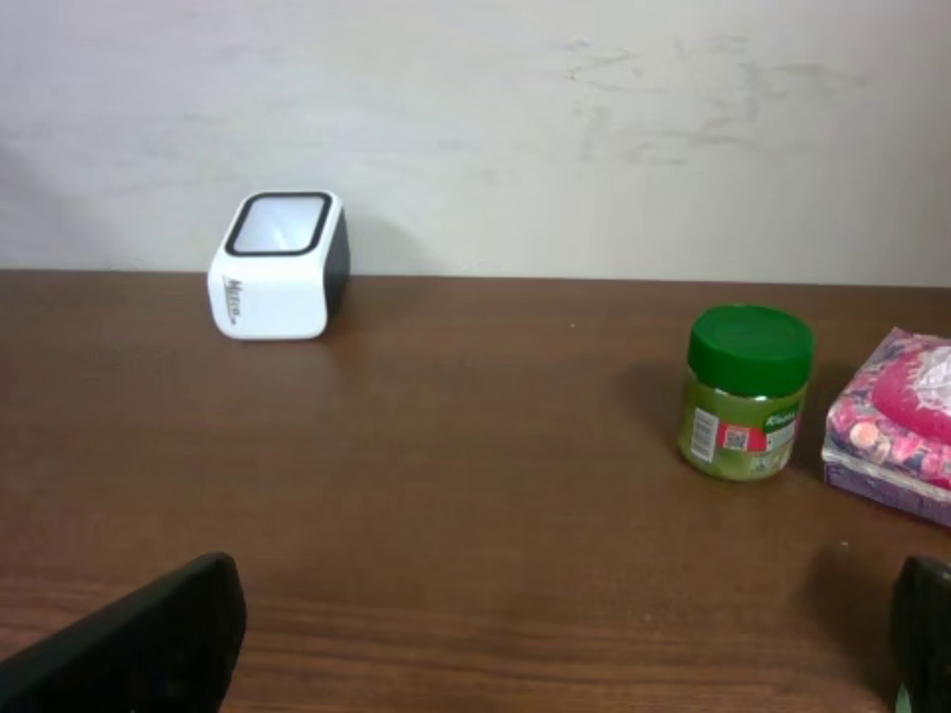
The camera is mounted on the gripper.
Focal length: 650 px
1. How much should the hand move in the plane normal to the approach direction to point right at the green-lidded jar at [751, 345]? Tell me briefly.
Go 9.9 cm right and 6.4 cm down.
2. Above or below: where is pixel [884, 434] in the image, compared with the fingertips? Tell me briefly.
In the image, pixel [884, 434] is above the fingertips.
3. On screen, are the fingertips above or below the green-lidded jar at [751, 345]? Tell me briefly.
The fingertips appear below the green-lidded jar at [751, 345] in the shot.
